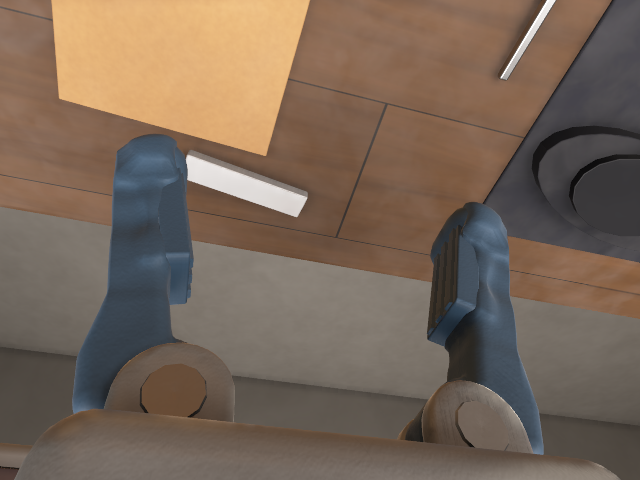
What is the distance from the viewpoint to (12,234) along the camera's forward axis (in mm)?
1439

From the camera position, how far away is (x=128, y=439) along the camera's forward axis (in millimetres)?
43

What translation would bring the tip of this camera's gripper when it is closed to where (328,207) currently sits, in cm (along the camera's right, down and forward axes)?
(0.9, -2.2, 32.2)

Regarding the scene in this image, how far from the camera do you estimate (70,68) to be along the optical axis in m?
0.34

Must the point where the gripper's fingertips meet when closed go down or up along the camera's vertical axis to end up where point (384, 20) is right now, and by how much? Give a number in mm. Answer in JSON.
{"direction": "up", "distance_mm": 156}

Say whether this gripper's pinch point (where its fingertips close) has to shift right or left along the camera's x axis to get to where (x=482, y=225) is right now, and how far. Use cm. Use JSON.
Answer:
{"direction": "right", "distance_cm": 4.3}

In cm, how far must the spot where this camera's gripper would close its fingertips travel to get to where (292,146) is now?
28.5

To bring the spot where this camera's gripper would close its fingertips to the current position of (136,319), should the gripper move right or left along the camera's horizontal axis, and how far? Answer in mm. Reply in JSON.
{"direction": "left", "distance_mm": 31}

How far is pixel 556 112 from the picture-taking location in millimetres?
372

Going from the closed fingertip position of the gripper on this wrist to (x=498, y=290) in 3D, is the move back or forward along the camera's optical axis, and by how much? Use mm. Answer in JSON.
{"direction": "back", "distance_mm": 19}

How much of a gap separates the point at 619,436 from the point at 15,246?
10.006 feet

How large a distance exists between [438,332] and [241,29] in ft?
0.99

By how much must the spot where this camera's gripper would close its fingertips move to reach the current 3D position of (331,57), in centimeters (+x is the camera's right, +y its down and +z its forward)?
(0.9, -13.5, 22.0)

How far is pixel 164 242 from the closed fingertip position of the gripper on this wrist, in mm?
50

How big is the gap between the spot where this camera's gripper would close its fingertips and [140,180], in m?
0.05

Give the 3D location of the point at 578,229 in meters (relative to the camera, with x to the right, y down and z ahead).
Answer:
(0.281, -0.011, 0.463)

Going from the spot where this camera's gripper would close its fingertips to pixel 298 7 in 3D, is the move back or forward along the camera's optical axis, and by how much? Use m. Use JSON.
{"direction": "forward", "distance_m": 0.193}

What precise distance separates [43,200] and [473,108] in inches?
16.83

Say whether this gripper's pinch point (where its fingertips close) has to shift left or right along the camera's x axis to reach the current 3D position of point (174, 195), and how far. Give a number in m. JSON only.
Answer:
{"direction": "left", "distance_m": 0.033}

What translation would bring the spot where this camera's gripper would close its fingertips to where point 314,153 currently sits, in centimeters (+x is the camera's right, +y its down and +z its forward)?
(-0.5, -7.0, 27.9)
